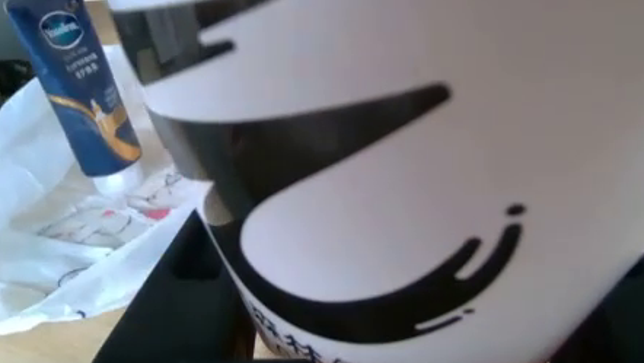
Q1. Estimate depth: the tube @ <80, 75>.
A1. 17.1 inches.

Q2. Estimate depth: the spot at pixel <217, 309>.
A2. 3.1 inches.

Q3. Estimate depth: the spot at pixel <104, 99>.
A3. 17.9 inches.

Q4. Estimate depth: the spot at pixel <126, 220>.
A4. 17.4 inches.

